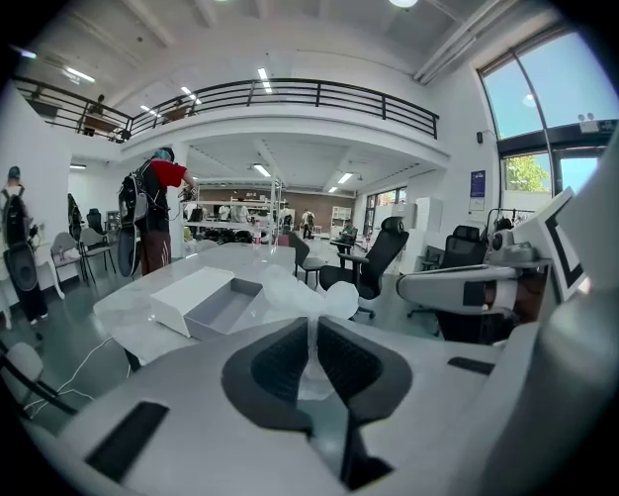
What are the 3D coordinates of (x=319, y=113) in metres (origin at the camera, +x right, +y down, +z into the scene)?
(0.162, -2.134, 1.884)

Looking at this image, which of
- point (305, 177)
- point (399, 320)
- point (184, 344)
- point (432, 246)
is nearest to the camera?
point (184, 344)

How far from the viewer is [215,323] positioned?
1.139ft

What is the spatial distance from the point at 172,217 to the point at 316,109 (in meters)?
3.15

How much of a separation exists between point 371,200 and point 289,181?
114.21 inches

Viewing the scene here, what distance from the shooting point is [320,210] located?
5.18 m

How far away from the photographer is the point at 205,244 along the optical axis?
1.04 metres

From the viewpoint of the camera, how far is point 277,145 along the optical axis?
9.738 feet

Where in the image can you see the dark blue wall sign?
(476, 184)

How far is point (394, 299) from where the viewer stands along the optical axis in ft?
6.31

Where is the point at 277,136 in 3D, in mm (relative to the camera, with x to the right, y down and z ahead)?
(-546, -1891, 2148)

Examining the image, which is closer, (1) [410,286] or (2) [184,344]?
(1) [410,286]

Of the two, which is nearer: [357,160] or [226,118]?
[226,118]

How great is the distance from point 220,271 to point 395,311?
6.274 feet

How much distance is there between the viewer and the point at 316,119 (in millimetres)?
1973

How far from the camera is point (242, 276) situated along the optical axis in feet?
2.15

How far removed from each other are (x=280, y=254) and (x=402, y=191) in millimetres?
4589

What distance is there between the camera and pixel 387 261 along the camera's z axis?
3.834ft
